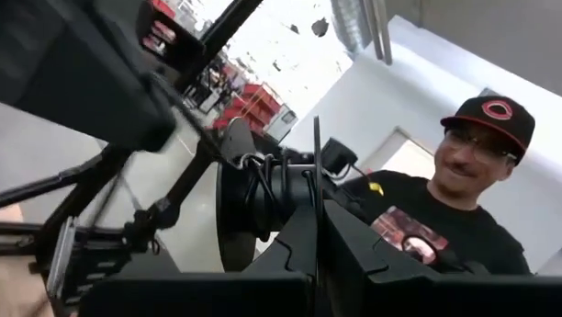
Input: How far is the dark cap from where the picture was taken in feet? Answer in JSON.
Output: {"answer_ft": 1.9}
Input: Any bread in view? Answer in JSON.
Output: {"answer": false}
